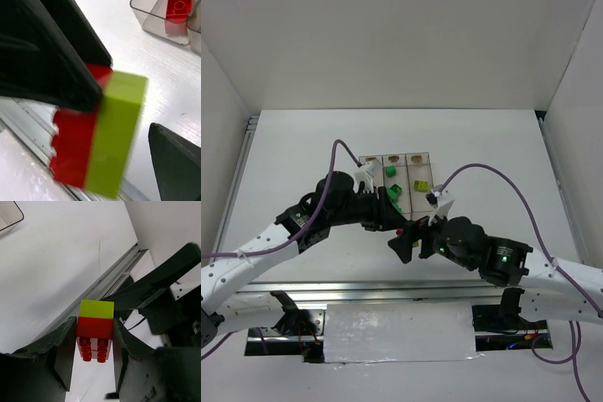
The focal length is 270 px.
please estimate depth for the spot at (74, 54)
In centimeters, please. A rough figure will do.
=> 12 cm
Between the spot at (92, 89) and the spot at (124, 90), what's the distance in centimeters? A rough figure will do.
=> 2 cm
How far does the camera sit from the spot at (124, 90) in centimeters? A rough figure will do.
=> 13 cm
